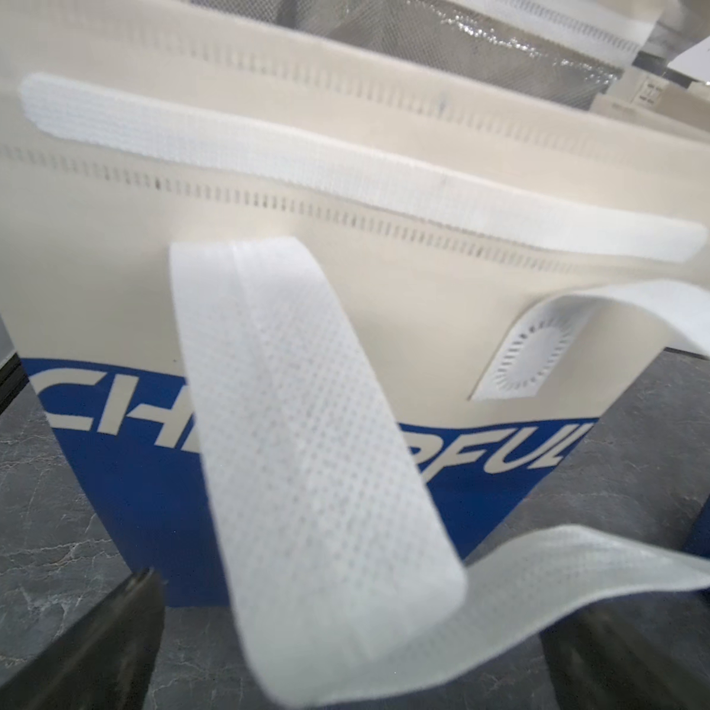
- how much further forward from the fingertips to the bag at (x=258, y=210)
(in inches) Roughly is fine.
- 1 inch forward.
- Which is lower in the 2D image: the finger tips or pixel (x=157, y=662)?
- In the 2D image, pixel (x=157, y=662) appears lower than the finger tips.
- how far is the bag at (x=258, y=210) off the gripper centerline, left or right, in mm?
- 19 millimetres left or so.
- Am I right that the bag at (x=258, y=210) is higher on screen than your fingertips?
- Yes.
